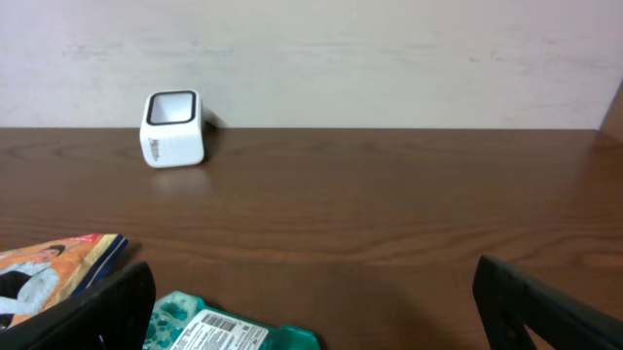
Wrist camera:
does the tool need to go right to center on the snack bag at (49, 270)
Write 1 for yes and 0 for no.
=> 0
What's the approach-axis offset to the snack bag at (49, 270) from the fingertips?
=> 4.6 in
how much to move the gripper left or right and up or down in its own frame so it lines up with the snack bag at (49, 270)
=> left 8.0 in; down 3.9 in
